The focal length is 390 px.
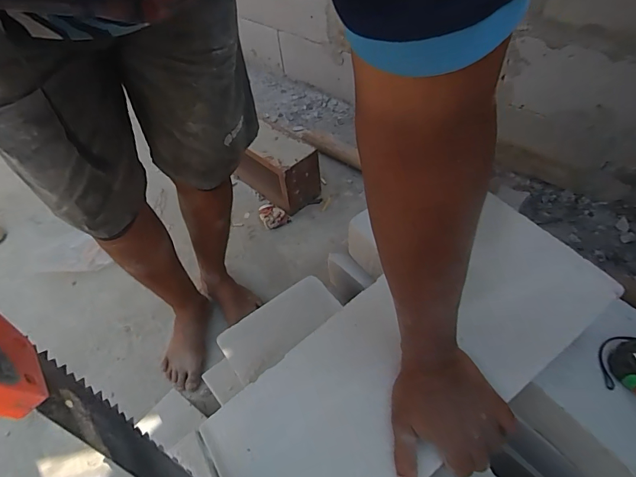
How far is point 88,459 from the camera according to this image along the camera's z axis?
85.5 centimetres

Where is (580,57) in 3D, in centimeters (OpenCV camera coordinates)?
(66.0, -45.5, 98.2)

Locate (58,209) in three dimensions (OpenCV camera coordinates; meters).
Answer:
(-0.369, -0.041, 0.566)

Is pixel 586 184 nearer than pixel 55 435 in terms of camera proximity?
No

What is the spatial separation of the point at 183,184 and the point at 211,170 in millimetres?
147

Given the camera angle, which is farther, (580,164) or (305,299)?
(580,164)

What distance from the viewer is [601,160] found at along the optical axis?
1.146 meters

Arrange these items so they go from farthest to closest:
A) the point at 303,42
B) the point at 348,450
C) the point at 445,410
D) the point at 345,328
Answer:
the point at 303,42 > the point at 345,328 > the point at 348,450 > the point at 445,410

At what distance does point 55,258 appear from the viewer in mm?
1223

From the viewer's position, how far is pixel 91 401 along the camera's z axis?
1.144ft

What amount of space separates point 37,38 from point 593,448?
2.572 ft

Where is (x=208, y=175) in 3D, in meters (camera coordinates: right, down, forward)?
(-0.183, -0.105, 0.661)

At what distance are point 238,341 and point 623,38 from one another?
3.478 ft

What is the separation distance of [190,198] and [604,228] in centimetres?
123.6

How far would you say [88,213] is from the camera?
588mm

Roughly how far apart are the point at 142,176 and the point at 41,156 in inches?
6.63

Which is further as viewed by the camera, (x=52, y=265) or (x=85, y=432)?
(x=52, y=265)

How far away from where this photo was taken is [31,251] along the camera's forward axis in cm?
126.1

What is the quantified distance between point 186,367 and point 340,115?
113.1cm

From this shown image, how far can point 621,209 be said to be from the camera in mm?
1210

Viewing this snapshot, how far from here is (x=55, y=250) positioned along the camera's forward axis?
4.061ft

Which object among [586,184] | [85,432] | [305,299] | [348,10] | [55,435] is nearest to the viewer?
[348,10]

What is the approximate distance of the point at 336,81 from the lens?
1592mm
